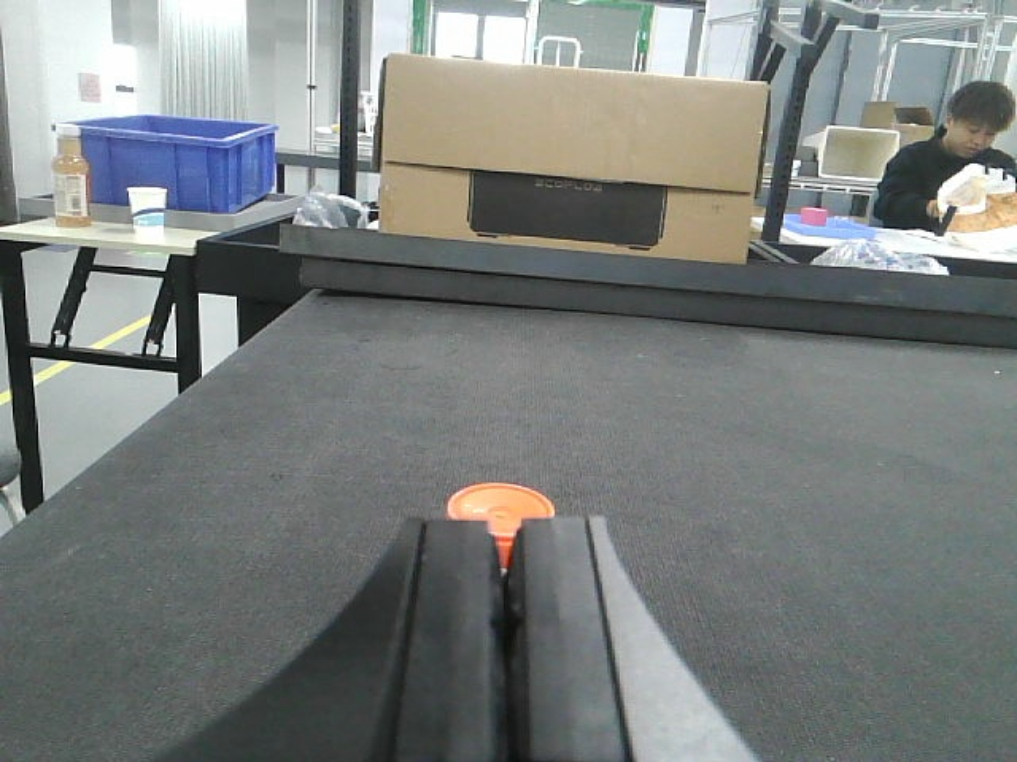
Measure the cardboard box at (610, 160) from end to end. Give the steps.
Real span ≈ 45.0 cm
Edges: (379, 142), (758, 173)
Span in pixels = √((758 − 379)² + (173 − 142)²) = 380 px
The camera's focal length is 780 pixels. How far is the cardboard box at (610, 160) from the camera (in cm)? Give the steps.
Distance = focal length × real span / span in pixels = 780 × 45.0 / 380 = 92.4 cm
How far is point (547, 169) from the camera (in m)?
0.927
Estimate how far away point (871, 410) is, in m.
0.698
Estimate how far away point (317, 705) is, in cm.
7.2
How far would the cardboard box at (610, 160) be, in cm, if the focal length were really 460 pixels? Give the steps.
Distance = focal length × real span / span in pixels = 460 × 45.0 / 380 = 54.5 cm
